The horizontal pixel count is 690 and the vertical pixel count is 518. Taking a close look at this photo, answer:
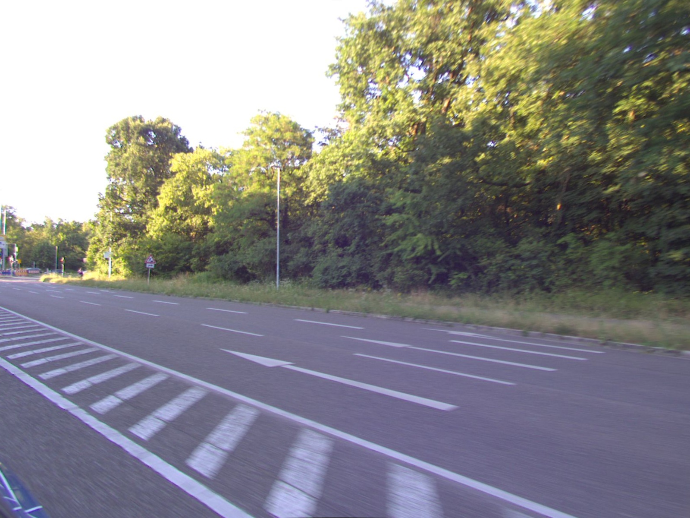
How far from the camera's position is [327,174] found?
95.8 feet

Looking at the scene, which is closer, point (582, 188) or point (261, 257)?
point (582, 188)

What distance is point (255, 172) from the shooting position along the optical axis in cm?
3326

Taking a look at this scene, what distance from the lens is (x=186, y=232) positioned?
166ft

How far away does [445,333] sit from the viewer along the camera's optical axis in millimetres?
12564

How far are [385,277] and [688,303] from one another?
1333cm

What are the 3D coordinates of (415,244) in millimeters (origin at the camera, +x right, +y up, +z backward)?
(3416, 654, -21021)

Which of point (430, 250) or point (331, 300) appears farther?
point (331, 300)

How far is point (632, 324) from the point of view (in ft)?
37.6

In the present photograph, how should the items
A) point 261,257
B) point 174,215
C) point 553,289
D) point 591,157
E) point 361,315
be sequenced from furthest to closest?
1. point 174,215
2. point 261,257
3. point 591,157
4. point 553,289
5. point 361,315

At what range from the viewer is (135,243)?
175ft

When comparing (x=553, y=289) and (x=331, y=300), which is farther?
(x=331, y=300)

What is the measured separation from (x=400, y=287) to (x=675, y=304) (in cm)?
1205

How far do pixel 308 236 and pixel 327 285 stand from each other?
605 cm

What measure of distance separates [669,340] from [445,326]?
5.98 metres

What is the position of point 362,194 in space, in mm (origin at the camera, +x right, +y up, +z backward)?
(934, 3481, -23860)

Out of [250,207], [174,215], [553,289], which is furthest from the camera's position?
[174,215]

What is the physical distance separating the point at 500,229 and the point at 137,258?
128ft

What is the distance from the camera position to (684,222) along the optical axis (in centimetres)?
1524

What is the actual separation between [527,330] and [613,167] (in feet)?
34.8

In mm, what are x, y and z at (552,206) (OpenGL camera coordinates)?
(10614, 2579, -22172)

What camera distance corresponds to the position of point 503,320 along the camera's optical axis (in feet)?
43.6

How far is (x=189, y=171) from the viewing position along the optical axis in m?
52.9
